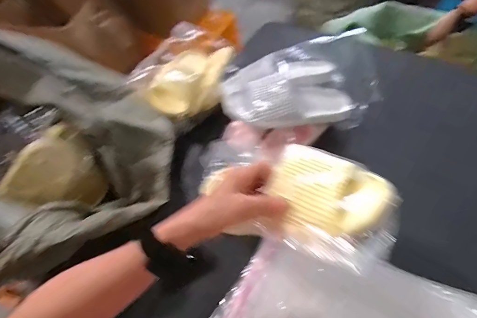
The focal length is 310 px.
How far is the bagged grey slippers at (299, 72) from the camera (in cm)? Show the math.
Opposite edges: (221, 107), (377, 73)
Physical size ≈ 36.6 cm
Size in the image = sqrt((377 - 221)^2 + (107 - 73)^2) = 160 px
Depth = focal length * physical size / size in the image = 310 * 36.6 / 160 = 70.9 cm
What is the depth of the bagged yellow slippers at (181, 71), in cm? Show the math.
Opposite edges: (225, 39), (155, 110)
Physical size ≈ 24.3 cm
Size in the image = sqrt((225 - 155)^2 + (110 - 39)^2) = 100 px
Depth = focal length * physical size / size in the image = 310 * 24.3 / 100 = 75.3 cm
